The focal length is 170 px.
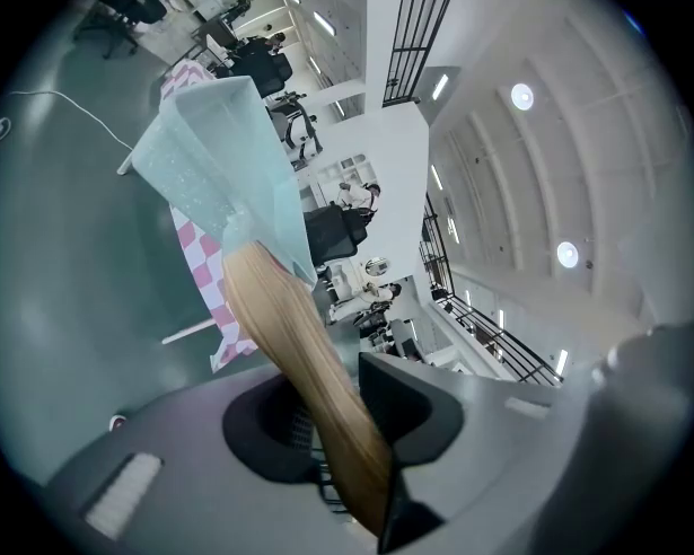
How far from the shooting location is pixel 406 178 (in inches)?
136.32

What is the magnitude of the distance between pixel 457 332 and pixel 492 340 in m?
0.94

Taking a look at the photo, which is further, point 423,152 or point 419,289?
point 419,289

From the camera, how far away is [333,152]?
10.812 ft

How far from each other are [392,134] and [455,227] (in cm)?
604.0

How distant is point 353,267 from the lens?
3.75 m

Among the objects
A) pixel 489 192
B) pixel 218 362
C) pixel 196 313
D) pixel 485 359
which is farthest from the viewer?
pixel 489 192

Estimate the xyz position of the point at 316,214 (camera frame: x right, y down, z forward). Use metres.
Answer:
(-0.301, -0.624, 1.615)

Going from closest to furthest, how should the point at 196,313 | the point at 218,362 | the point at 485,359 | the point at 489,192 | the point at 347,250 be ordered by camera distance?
the point at 218,362 → the point at 196,313 → the point at 347,250 → the point at 485,359 → the point at 489,192

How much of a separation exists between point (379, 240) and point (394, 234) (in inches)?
14.97

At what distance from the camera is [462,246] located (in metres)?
7.65

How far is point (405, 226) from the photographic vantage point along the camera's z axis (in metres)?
3.78

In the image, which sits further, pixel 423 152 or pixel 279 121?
pixel 423 152

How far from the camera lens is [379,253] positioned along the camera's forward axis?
3.97 metres

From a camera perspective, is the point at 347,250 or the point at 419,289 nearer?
the point at 347,250

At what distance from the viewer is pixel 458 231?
7.44 meters

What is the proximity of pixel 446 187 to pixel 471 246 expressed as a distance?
9.995 ft

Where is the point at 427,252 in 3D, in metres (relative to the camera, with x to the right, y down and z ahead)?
(2.874, -0.906, 5.774)

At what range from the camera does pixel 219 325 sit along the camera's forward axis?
1.541 feet

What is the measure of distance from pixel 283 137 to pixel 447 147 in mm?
7406

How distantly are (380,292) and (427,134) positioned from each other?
12.882ft

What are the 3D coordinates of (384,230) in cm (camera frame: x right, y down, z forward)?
(86.3, -108.3, 381.9)

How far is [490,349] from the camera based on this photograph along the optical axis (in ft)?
11.32
